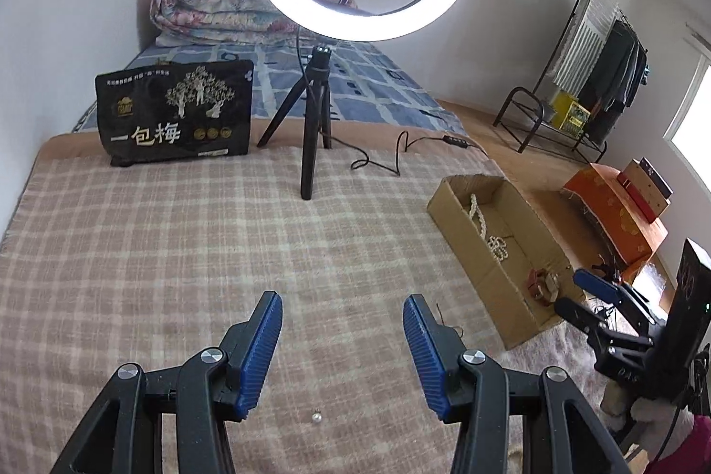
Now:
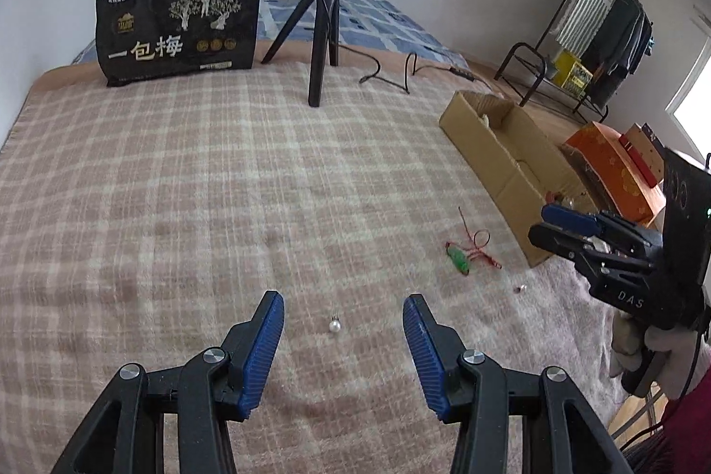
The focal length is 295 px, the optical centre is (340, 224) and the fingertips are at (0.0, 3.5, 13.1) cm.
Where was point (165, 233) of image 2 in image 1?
[173, 333]
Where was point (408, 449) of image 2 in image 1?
out of view
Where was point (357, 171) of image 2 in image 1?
[342, 273]
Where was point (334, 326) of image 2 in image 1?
[316, 418]
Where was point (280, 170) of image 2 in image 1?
[272, 275]
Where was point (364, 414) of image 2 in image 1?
out of view
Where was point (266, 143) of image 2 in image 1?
[259, 245]
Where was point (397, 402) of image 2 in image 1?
out of view
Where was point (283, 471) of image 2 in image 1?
out of view
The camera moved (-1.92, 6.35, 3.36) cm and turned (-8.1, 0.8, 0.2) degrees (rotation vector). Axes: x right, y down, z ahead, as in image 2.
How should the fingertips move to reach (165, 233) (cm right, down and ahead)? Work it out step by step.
Same point in image 1: (173, 333)
Lens distortion: too large to triangulate
Depth by eye ≈ 21.2 cm
Right of the camera ≈ -14.4 cm
Down from the camera ≈ 0.7 cm
From the fingertips = (right, down, depth) - fingertips = (-14.4, 0.7, 21.2) - (0.0, 3.5, 13.1) = (-14.4, -2.8, 8.1) cm
If I closed now, would that point be between the fingertips? no
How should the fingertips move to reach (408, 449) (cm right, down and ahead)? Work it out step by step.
Same point in image 1: out of view, so can't triangulate
Depth by eye ≈ 16.6 cm
Right of the camera ≈ 5.0 cm
Down from the camera ≈ 16.6 cm
From the fingertips = (right, down, depth) - fingertips = (5.0, 16.6, 16.6) - (0.0, 3.5, 13.1) = (5.0, 13.1, 3.5) cm
If I closed now, would that point be between the fingertips? no
